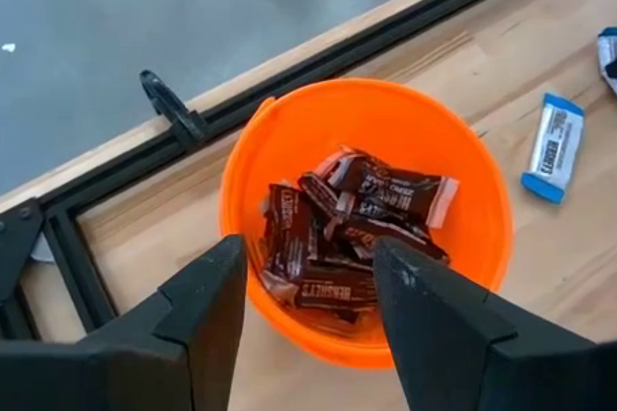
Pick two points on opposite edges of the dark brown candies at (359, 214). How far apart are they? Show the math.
True span ≈ 10.7 cm
Opposite edges: (333, 314), (375, 157)
Span in the image = √((375 − 333)² + (314 − 157)²) = 163 px
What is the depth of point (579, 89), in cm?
37.8
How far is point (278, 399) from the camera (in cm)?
29.5
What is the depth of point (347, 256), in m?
0.273
